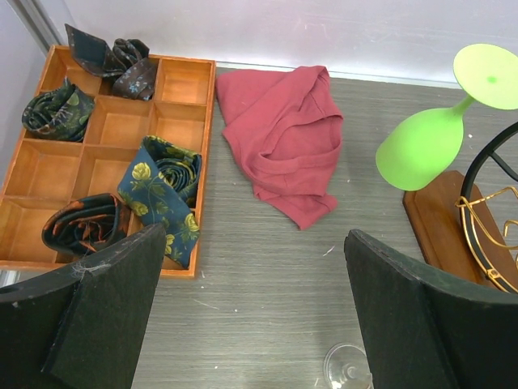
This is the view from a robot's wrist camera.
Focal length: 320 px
With pixel x increasing to the right, is the wooden tray at (x=51, y=173)'s x-coordinate minus the image centre's x negative or positive?
Answer:
Negative
If the hand sits mid-frame, which side of it, left or right, has less room to spare because of the wooden tray at (x=51, y=173)?
Answer:
Left
